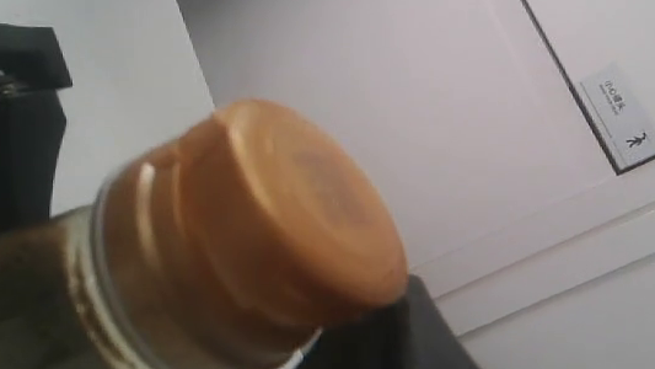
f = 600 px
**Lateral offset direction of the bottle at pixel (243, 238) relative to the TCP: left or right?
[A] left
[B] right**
A

